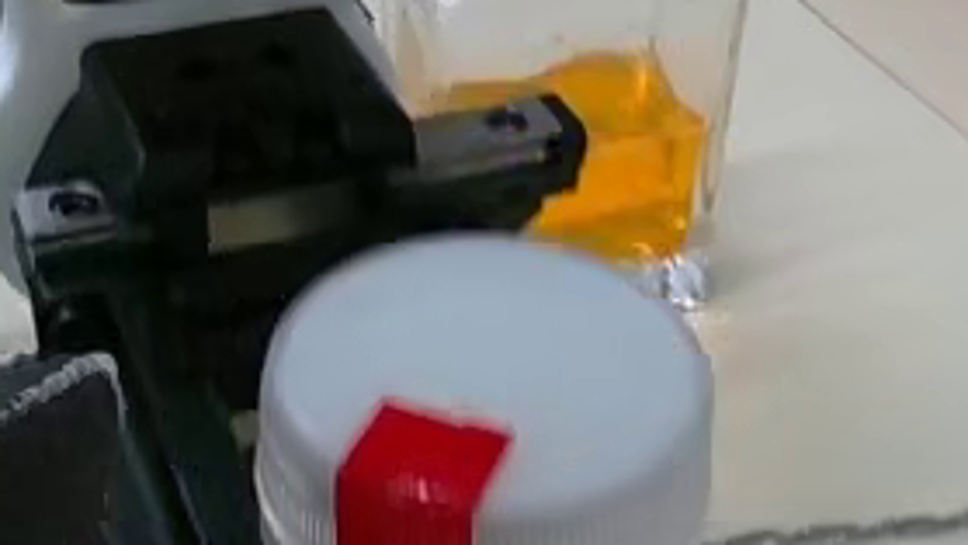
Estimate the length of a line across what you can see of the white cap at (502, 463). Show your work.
Actual span ≈ 3.5 cm
Edges: (258, 463), (709, 463)
Span in the image = 709 - 258 = 451 px
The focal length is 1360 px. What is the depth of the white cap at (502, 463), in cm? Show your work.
Distance = focal length × actual span / span in the image = 1360 × 3.5 / 451 = 10.6 cm
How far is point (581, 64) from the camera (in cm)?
35.9
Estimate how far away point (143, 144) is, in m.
0.167
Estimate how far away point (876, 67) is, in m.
0.541
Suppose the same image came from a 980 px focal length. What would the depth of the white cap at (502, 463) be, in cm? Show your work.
Distance = focal length × actual span / span in the image = 980 × 3.5 / 451 = 7.6 cm
